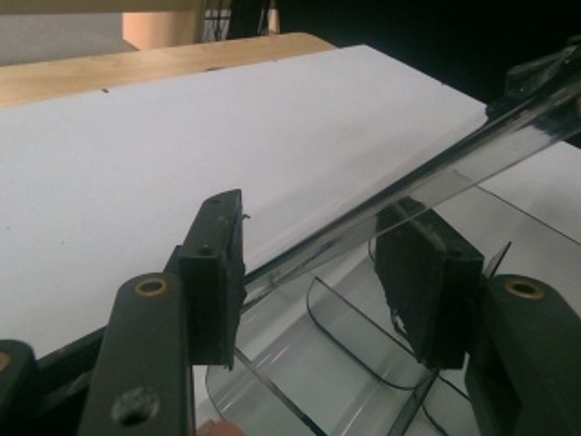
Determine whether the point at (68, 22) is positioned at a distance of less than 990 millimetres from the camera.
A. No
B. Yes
A
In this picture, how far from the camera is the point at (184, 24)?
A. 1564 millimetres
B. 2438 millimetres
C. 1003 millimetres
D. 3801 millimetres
A
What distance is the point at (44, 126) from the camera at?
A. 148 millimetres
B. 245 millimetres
B
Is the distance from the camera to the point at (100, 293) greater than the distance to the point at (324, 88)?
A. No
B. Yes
A
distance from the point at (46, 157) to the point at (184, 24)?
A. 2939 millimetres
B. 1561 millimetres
B
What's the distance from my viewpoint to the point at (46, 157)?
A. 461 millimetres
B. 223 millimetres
B
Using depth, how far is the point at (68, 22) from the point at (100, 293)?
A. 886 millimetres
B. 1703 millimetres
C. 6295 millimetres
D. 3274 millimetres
B
